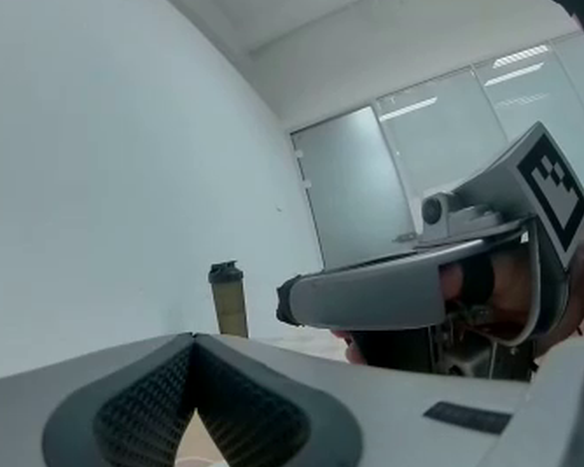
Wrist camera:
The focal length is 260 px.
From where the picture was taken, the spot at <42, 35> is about 33.7 cm away.
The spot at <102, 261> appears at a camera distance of 49.3 cm.
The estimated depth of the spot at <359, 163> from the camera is 257.2 cm.
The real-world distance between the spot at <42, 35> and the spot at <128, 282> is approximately 68.7 cm.
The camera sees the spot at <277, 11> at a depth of 207.7 cm.
